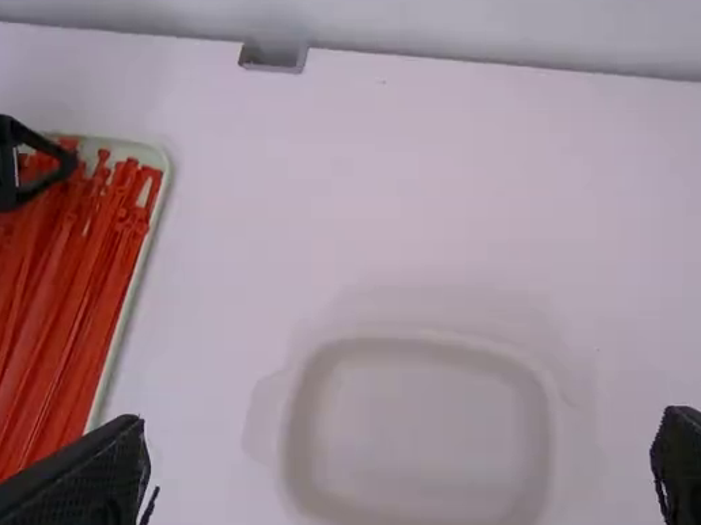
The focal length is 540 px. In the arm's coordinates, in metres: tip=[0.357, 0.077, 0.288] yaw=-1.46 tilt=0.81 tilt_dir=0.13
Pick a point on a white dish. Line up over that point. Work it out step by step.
White dish: at (420, 436)
Where the gripper would land: (414, 443)
Offset right in the image ≈ 0.005 m
Offset up in the image ≈ 0.006 m
Image right, in the arm's axes = (cos(yaw), sin(yaw)) = (cos(-1.46), sin(-1.46)) = (0.111, -0.994)
Image up, in the arm's axes = (-sin(yaw), cos(yaw)) = (0.994, 0.111)
Move = offset right × image right + offset up × image up = 0.005 × (0.111, -0.994) + 0.006 × (0.994, 0.111) = (0.007, -0.004) m
New position = tip + move = (0.357, 0.077) + (0.007, -0.004) = (0.364, 0.073) m
Distance to move = √(0.007² + (-0.004)²) = 0.008 m
Lined up already (within 0.02 m)? 0.008 < 0.02, so yes
